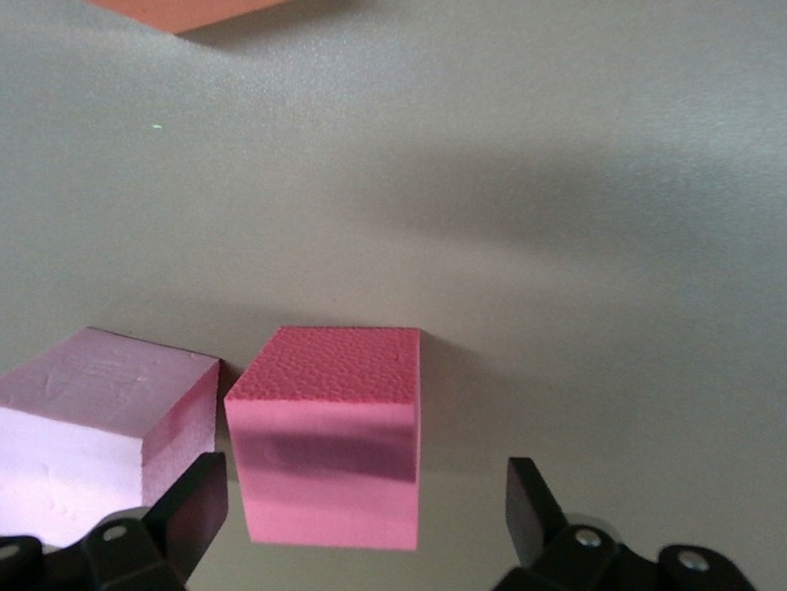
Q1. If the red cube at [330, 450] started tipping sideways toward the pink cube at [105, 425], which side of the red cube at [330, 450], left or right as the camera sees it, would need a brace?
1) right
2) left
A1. 2

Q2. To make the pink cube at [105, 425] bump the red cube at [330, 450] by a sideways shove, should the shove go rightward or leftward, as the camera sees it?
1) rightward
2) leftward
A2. 1

